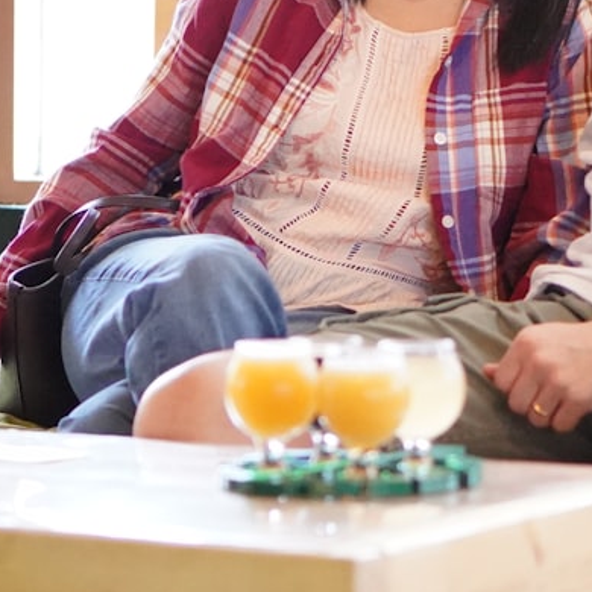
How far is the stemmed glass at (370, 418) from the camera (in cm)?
152.3
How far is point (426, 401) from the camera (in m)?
1.569
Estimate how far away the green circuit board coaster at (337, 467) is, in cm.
149.3
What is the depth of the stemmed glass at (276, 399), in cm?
155.5
